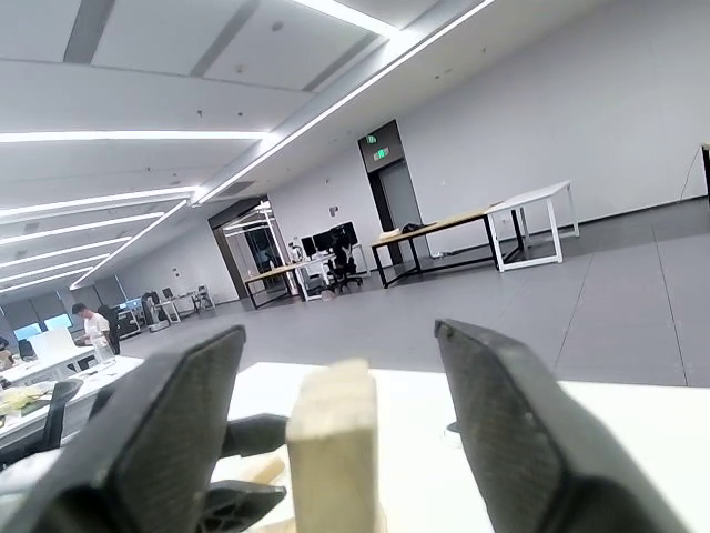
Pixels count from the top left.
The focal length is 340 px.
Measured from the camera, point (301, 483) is 11.0 centimetres away.
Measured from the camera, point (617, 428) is 32.1 centimetres away.
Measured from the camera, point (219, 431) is 8.3 centimetres away.
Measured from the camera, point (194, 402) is 7.0 centimetres away.
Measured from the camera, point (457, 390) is 8.3 centimetres away.
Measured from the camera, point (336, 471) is 10.8 centimetres away.
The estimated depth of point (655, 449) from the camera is 29.0 centimetres.
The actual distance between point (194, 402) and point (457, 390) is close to 6.0 centimetres.
